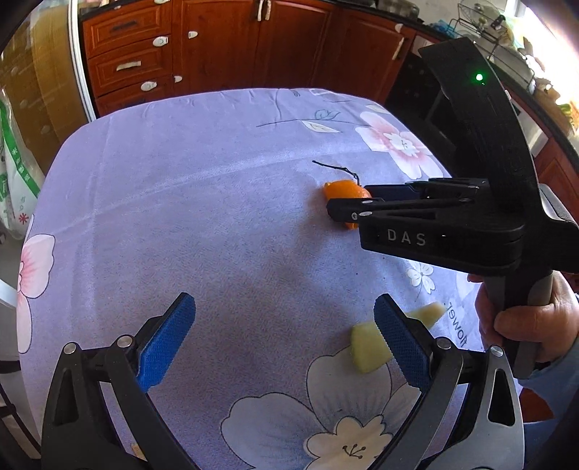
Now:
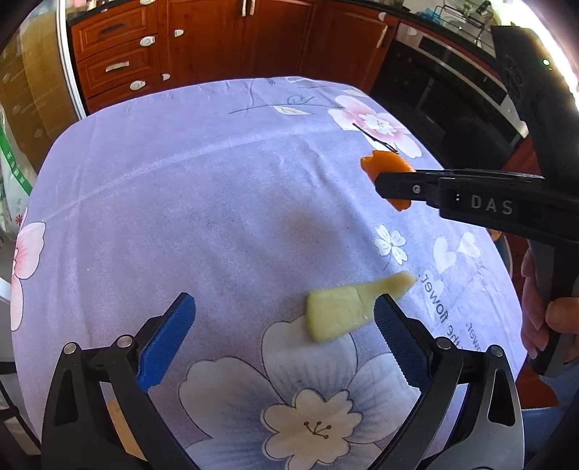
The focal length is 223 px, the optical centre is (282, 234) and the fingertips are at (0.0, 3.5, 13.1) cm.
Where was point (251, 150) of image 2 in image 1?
[285, 170]
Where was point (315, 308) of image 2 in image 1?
[358, 342]
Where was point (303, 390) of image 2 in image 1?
[344, 418]
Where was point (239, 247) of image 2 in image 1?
[281, 280]
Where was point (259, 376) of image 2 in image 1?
[304, 409]
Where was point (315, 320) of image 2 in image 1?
[358, 354]
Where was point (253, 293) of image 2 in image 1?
[297, 329]
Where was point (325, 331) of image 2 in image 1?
[367, 364]
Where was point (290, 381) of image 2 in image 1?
[332, 411]
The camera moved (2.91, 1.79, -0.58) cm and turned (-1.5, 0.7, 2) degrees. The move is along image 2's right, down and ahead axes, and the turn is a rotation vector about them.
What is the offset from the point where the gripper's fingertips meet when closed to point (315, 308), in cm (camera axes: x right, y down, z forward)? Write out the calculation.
Match in image 1: (358, 342)
Lens distortion: too large to triangulate
Estimated depth ≈ 13.4 cm
Right of the camera ≈ 2.1 cm
Down from the camera ≈ 4.7 cm
Offset = (right, down, depth) - fingertips = (2.1, 4.7, 13.4) - (0.0, 3.5, 13.1) = (2.1, 1.2, 0.3) cm
Between the fingers? maybe
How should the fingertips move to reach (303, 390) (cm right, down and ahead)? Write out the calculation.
Match in image 1: (344, 418)
Lens distortion: too large to triangulate
Estimated depth ≈ 11.1 cm
Right of the camera ≈ 1.3 cm
Down from the camera ≈ 9.5 cm
Offset = (right, down, depth) - fingertips = (1.3, 9.5, 11.1) - (0.0, 3.5, 13.1) = (1.3, 6.0, -2.0) cm
Between the fingers? no
